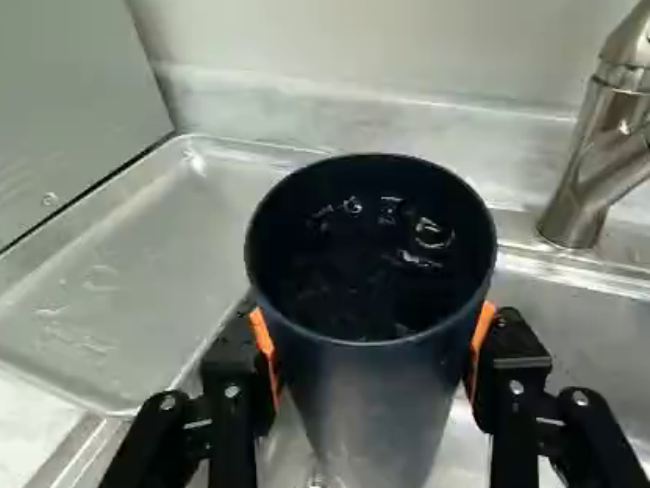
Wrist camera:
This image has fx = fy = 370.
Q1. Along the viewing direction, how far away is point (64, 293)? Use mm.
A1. ~359mm

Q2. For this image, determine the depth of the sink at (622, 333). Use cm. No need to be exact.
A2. ~32cm

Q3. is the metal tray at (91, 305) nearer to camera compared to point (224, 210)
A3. yes

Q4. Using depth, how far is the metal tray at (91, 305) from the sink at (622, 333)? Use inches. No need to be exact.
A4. ~19in

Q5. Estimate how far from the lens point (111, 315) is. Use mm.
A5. ~336mm

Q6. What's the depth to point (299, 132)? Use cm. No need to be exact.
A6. ~48cm

